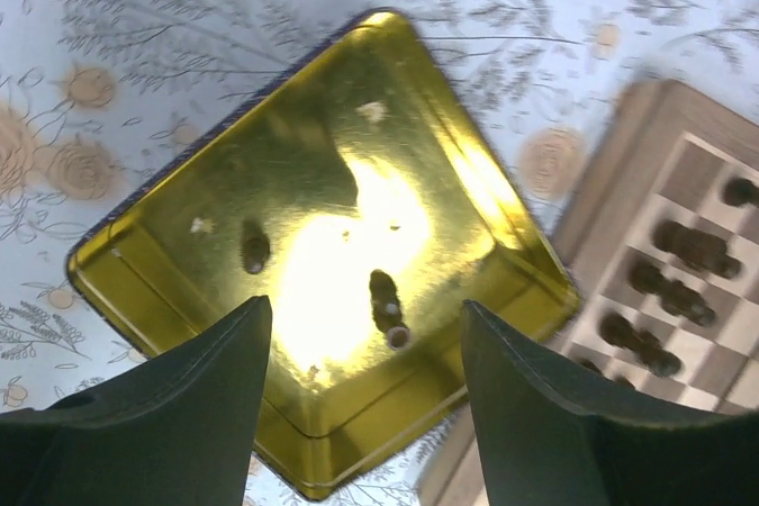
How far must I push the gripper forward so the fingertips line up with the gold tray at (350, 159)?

Approx. 10.8 cm

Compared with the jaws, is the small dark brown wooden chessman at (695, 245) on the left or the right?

Right

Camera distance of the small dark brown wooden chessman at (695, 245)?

Approx. 24.7 cm

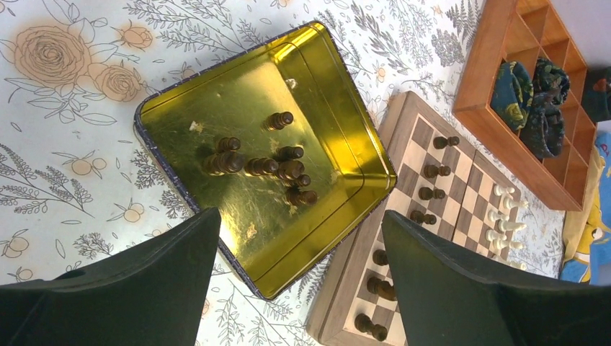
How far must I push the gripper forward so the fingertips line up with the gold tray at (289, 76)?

Approx. 18.1 cm

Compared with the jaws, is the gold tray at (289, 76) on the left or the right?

Left

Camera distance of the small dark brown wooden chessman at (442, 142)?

Approx. 36.7 cm

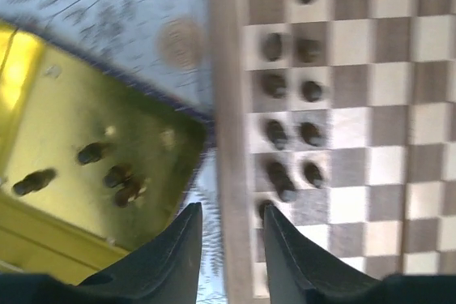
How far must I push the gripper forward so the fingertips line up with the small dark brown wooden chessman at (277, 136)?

Approx. 10.3 cm

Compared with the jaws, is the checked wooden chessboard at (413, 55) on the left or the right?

Right

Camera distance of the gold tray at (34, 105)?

Approx. 27.4 cm

